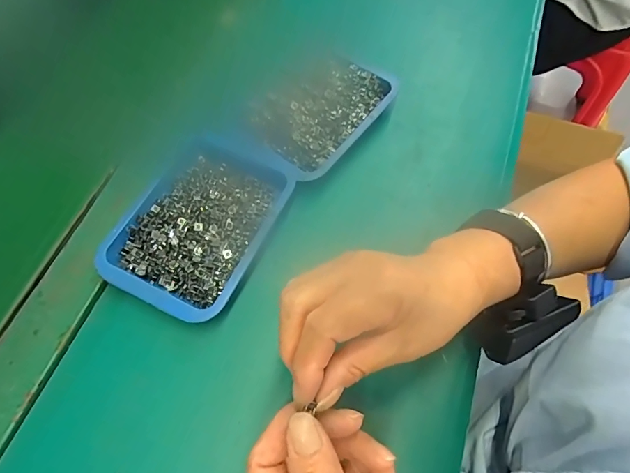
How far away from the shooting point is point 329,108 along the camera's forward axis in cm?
37.9

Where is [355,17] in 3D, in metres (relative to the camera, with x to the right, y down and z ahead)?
(0.059, -0.323, 0.599)

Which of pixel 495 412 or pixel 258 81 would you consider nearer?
pixel 495 412

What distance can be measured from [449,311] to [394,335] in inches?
1.36

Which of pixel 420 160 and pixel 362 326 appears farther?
pixel 420 160

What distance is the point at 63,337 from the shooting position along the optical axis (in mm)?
315

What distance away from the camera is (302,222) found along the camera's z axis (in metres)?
0.364

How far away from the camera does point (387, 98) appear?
392 mm

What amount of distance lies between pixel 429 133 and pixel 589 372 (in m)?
0.253

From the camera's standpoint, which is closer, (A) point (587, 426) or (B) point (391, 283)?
(B) point (391, 283)

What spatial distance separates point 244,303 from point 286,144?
148mm

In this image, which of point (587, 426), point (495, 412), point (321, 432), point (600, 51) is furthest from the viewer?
point (600, 51)

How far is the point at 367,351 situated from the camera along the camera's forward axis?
211mm

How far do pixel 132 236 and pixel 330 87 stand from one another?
226 mm

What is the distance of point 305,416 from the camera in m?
0.193

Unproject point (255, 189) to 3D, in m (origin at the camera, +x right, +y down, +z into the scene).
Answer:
(-0.054, -0.043, 0.370)

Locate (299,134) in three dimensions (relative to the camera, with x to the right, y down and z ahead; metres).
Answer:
(-0.014, -0.093, 0.370)

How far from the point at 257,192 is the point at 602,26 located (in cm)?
93.3

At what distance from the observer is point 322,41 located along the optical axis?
25.94 inches

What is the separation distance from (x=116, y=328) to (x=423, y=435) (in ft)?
0.860

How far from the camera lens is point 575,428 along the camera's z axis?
0.233m

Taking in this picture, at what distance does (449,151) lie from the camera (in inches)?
15.93

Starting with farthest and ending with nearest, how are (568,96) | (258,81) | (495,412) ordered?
(568,96)
(258,81)
(495,412)
